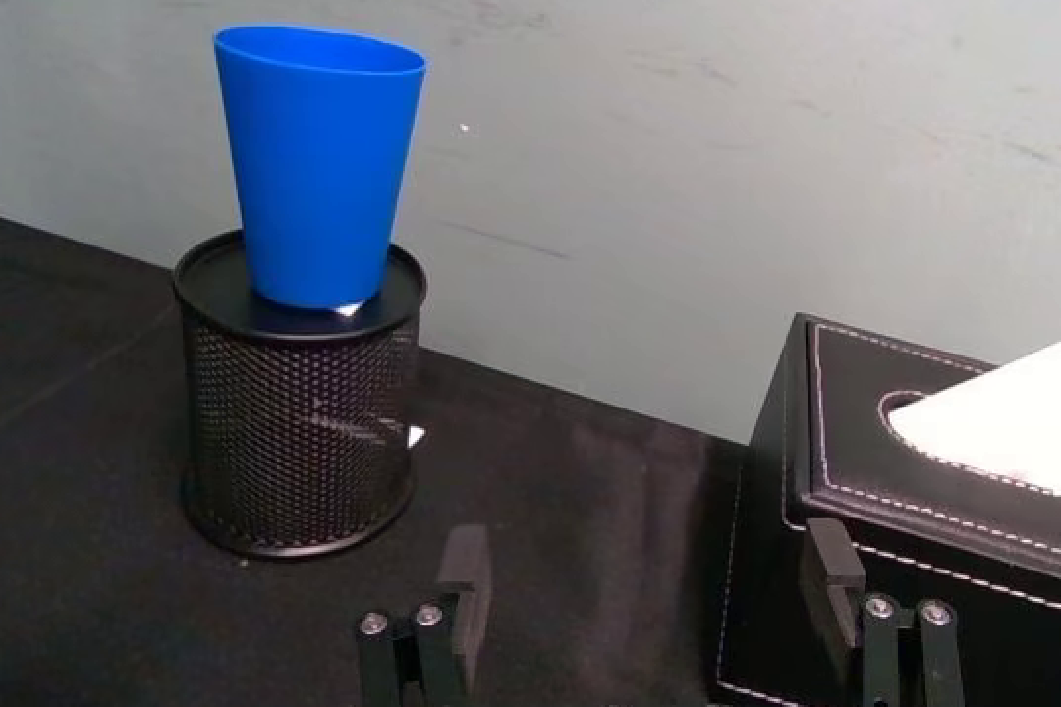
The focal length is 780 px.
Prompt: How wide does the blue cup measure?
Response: 2.0 in

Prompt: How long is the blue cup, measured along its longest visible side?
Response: 3.7 in

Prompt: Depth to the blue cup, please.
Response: 8.6 in

